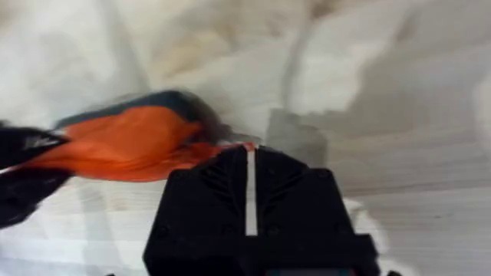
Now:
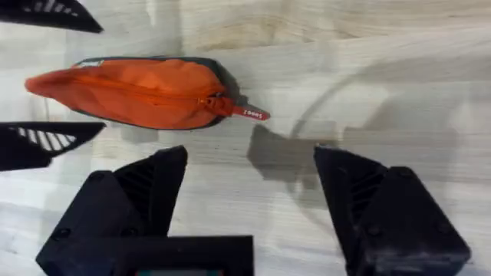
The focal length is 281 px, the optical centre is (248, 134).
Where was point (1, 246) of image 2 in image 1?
out of view
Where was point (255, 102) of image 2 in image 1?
[240, 128]
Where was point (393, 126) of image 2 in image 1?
[422, 122]
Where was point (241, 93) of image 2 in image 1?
[222, 121]
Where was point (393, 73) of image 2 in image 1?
[404, 49]
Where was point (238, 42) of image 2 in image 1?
[198, 59]
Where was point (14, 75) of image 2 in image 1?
hidden
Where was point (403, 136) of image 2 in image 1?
[440, 132]
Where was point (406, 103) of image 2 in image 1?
[433, 86]
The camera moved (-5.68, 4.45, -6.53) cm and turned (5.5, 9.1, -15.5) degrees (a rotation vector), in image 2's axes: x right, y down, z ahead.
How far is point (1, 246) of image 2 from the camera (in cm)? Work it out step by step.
In image 1: out of view, so can't triangulate
Estimated depth ≈ 50.7 cm
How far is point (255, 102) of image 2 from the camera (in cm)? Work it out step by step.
In image 1: (240, 128)
Lens distortion: small
Without the rotation = (240, 128) rotated by (-5.5, -9.1, 15.5) degrees = (193, 147)
Parallax in x = 193 - 255 = -62 px
Pixels from centre = 193 - 248 = -55 px
Depth = (focal length * move right - pixels from centre * move ahead) / parallax = (281 * (-5.68) - (-55) * (-6.53)) / (-62) = (-1596.08 - 359.15) / (-62) = -1955.23 / (-62) = 31.5 cm
